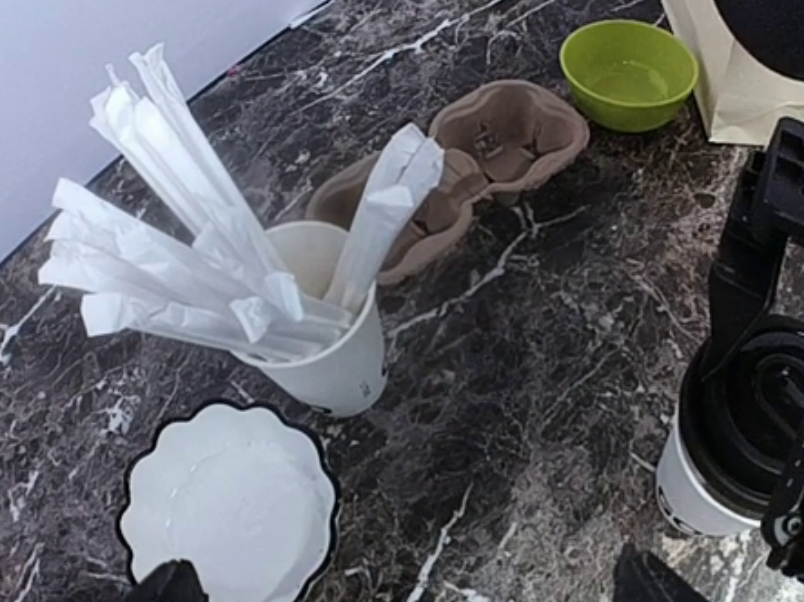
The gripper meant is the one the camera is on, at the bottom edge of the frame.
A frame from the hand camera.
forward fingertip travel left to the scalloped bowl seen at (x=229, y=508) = 0.20 m.
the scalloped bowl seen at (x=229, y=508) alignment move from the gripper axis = 0.10 m left / 0.20 m down.
